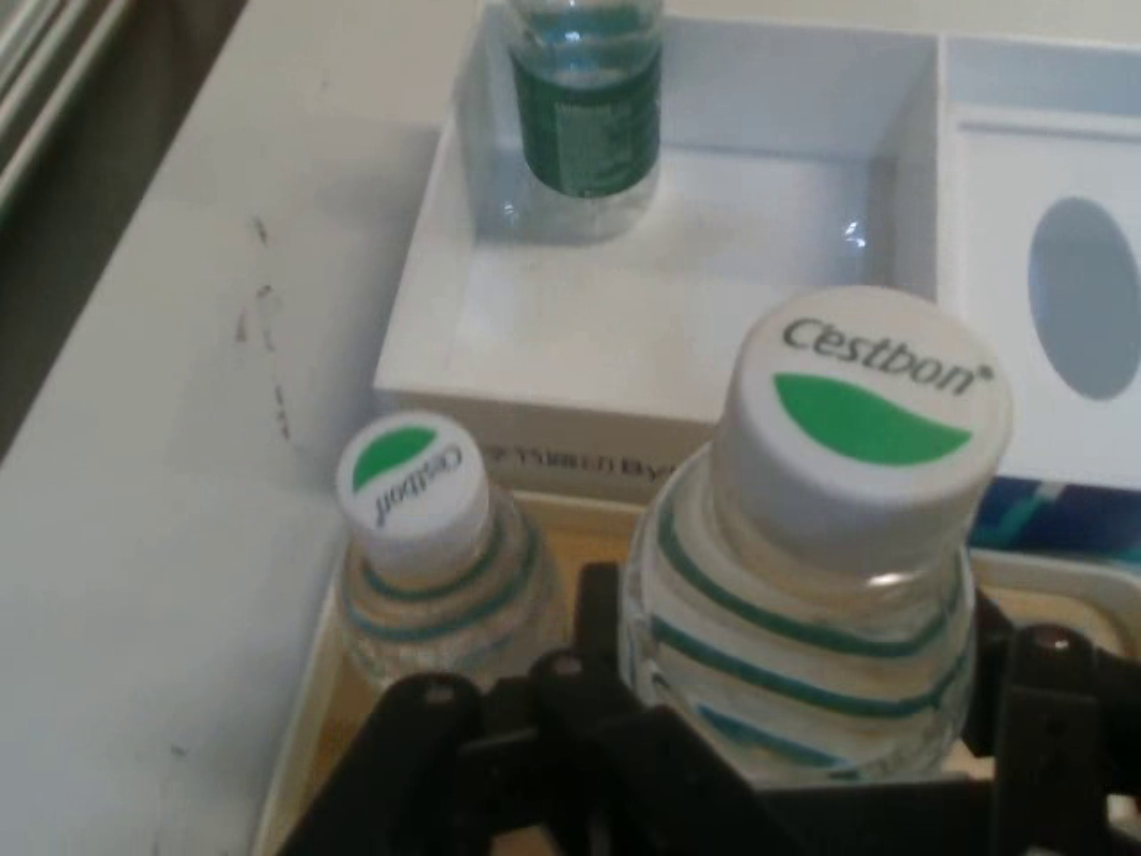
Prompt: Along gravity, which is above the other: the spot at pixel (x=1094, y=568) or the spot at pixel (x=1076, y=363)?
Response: The spot at pixel (x=1076, y=363).

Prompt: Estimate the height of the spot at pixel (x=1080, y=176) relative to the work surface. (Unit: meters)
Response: 0.075 meters.

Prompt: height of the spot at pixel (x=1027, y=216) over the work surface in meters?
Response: 0.075 meters.

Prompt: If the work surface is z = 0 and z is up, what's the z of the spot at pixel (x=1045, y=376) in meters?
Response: 0.074 meters.

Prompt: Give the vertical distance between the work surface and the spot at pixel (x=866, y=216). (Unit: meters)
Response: 0.000 meters.

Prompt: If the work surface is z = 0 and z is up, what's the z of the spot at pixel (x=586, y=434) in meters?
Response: 0.061 meters.

